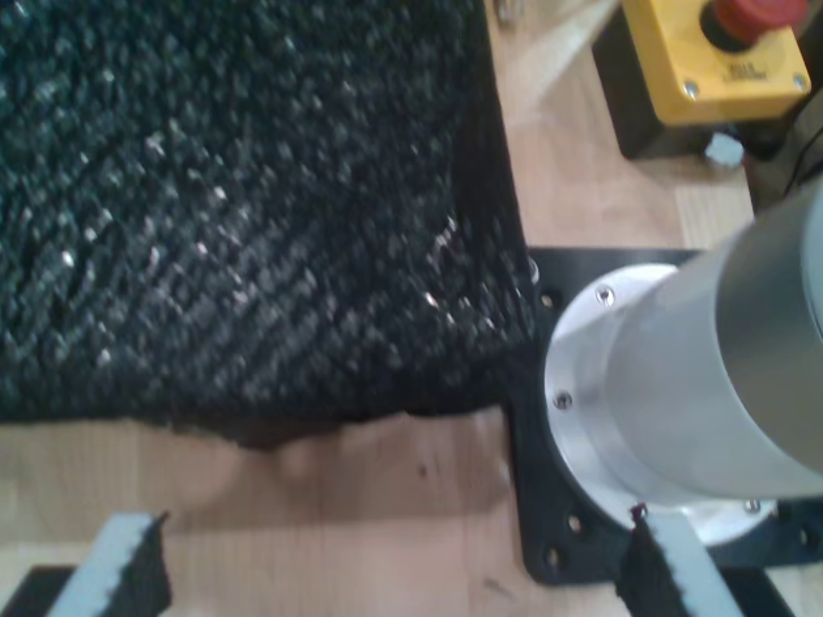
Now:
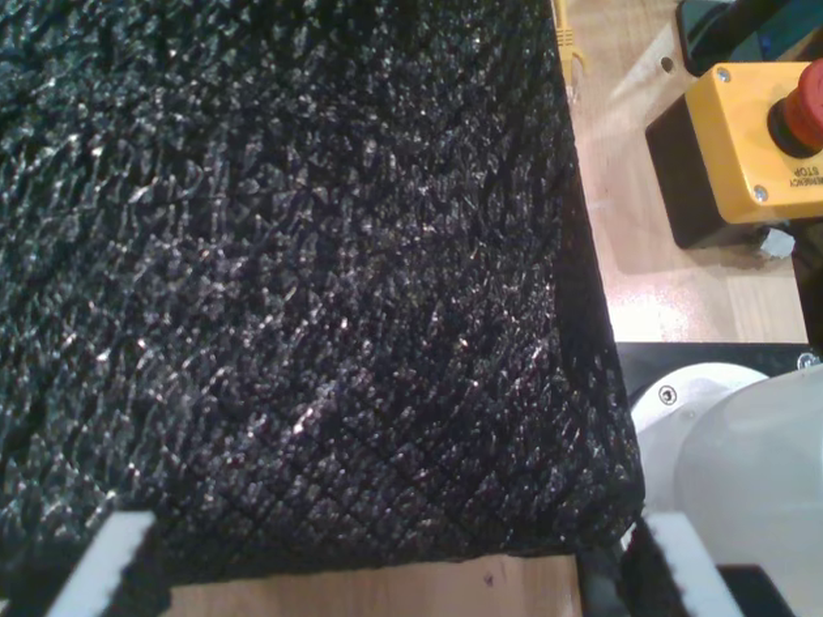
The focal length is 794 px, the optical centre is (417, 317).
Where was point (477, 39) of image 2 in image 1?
out of view
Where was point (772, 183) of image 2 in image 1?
[704, 78]
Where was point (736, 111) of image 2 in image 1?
[666, 9]
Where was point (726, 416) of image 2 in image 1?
[655, 307]
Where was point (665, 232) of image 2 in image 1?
[611, 144]
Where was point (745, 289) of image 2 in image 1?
[693, 199]
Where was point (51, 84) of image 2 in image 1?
out of view
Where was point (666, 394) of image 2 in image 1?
[604, 294]
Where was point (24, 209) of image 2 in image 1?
out of view
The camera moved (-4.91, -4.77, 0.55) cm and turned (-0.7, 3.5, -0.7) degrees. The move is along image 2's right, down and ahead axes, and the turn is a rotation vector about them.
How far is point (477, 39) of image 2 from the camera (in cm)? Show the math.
Same point in image 1: out of view, so can't triangulate
Estimated depth ≈ 29.3 cm
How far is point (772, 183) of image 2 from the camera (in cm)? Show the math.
Same point in image 1: (704, 78)
Lens distortion: small
With the camera's turn undone = (704, 78) rotated by (0.7, -3.5, 0.7) degrees = (654, 75)
Parallax in x = 654 − 772 = -118 px
Pixels from centre = 654 − 417 = 237 px
Depth = (focal length × move right − pixels from centre × move ahead) ÷ parallax = (794 × (-4.91) − 237 × 0.55) ÷ (-118) = (-3898.54 − 130.35) ÷ (-118) = -4028.89 ÷ (-118) = 34.1 cm
